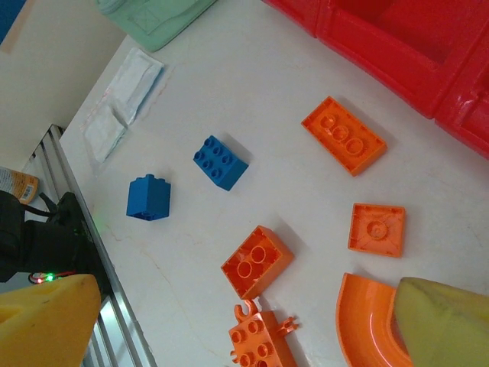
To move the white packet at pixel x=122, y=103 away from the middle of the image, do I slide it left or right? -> left
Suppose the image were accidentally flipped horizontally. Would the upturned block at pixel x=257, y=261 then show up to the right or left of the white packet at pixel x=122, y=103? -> left
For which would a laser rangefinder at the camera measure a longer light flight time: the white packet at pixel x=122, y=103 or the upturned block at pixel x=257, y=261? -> the white packet
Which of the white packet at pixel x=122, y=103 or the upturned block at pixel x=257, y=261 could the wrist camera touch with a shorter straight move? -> the upturned block
